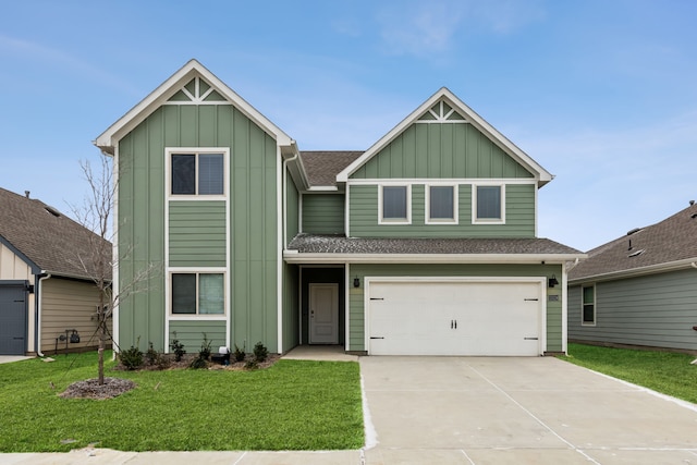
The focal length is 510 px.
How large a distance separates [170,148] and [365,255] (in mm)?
5598

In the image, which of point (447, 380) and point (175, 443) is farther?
point (447, 380)

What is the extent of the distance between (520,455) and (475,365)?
6.57 meters

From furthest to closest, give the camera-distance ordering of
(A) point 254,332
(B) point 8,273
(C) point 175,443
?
(B) point 8,273 > (A) point 254,332 > (C) point 175,443

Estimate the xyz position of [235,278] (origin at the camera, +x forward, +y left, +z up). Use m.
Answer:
(12.65, 2.78, -1.13)

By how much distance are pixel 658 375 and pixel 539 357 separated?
2.98 metres

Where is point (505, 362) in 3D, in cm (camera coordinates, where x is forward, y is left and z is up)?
(1255, -385, -317)

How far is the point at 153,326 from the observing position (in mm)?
12617

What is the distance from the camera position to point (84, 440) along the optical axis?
19.7 feet

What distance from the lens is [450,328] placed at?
13.7 m

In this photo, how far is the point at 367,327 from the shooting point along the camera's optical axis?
1366cm

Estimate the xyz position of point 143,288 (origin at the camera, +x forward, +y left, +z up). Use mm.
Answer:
(12672, 5073, -1372)

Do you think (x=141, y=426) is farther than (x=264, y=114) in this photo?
No

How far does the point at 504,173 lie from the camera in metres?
14.8

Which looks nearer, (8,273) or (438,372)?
(438,372)

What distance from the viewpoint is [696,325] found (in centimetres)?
1402

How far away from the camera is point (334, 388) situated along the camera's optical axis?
29.1ft

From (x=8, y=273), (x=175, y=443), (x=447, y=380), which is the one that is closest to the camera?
(x=175, y=443)

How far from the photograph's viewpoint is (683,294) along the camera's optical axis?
14477mm

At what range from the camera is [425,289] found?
13797 millimetres

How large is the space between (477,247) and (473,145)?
3.20 meters

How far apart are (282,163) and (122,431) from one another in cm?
807

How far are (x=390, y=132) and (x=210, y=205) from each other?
5.49m
